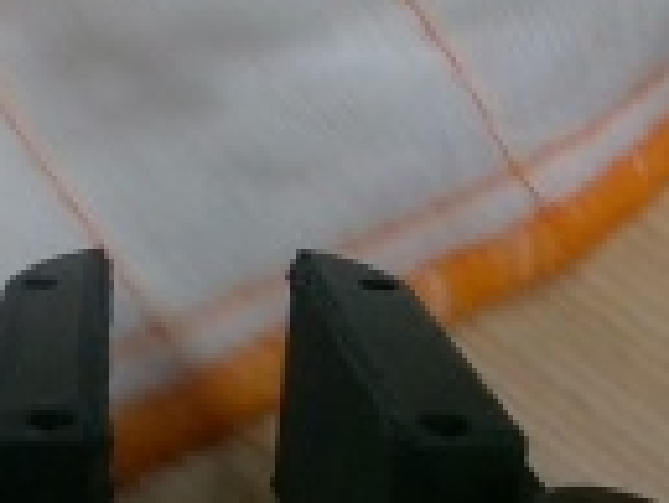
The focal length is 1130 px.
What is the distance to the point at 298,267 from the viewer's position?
9.8 centimetres

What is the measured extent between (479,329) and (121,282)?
0.130 ft

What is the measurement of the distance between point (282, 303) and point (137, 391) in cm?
1.8

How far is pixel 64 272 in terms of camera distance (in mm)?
93

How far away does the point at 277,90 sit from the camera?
0.125 m

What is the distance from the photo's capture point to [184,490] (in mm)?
101

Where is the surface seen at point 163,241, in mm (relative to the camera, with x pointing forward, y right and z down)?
(112, -17, -1)

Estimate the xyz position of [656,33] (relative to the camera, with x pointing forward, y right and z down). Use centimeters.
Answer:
(14.0, 3.5, -2.4)

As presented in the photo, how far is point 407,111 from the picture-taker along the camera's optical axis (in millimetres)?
127

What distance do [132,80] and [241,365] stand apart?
1.45 inches

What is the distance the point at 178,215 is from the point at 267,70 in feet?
0.072

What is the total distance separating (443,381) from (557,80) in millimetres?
62

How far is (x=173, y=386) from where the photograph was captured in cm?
10.2

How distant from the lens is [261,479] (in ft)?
0.340

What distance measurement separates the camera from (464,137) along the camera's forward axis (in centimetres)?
12.7

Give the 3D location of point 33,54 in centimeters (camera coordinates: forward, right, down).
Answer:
(12.3, -3.3, -2.2)

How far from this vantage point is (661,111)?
0.137 meters
